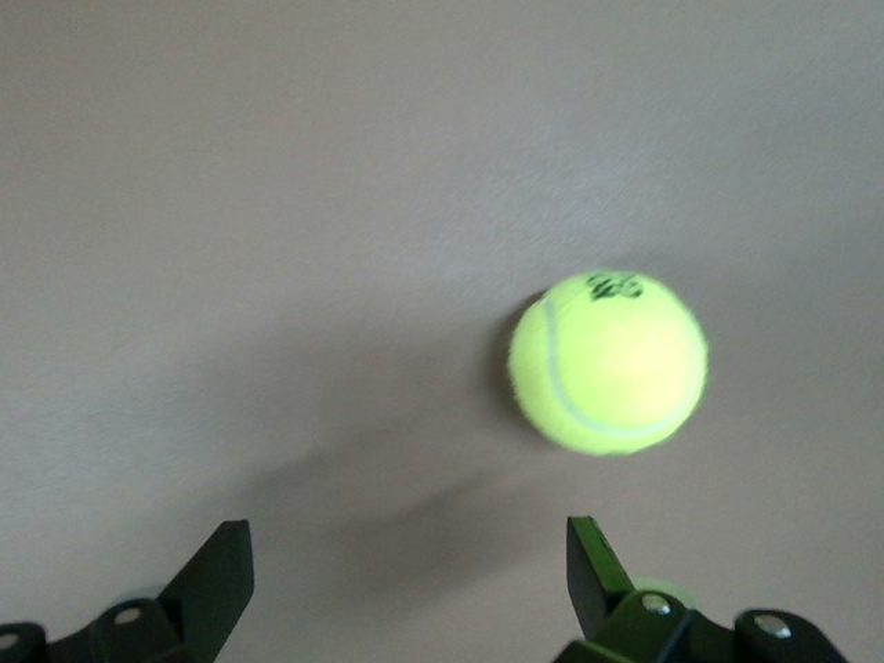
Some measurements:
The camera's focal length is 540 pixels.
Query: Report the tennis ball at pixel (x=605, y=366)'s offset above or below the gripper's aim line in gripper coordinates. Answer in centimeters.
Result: You'd move 4.8cm up.
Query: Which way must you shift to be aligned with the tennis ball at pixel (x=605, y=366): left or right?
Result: From what I can see, right.
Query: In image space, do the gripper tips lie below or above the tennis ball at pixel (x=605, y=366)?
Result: The gripper tips appear below the tennis ball at pixel (x=605, y=366) in the picture.
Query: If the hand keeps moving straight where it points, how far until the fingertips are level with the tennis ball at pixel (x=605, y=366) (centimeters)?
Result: Estimated 1.4cm.
